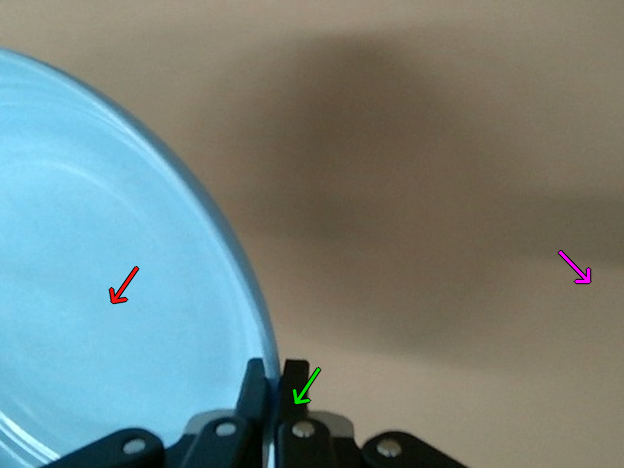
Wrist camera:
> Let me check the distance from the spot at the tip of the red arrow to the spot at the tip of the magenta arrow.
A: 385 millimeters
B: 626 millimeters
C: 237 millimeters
C
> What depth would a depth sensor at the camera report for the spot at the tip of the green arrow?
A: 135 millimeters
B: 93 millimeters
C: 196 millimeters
A
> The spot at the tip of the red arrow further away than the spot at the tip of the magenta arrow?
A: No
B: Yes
A
